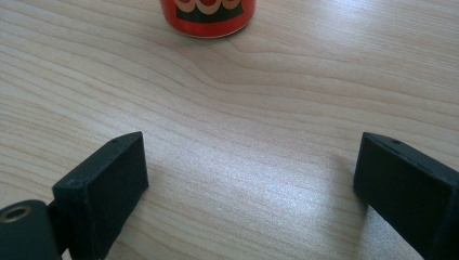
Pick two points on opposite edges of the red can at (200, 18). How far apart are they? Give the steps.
Physical size: about 4.8 cm
Opposite edges: (166, 18), (250, 18)
Size in pixels = 250 - 166 = 84 px
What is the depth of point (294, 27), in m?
0.144
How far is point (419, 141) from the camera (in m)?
0.109
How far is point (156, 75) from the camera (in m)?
0.127
